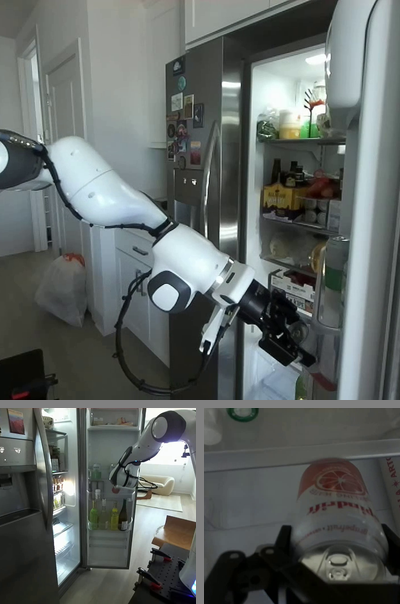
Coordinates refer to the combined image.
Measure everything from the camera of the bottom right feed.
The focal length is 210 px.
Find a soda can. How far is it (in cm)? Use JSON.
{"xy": [338, 517], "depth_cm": 13.3}
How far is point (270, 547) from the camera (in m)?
0.123
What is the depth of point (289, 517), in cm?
29.3
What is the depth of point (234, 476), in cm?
29.9
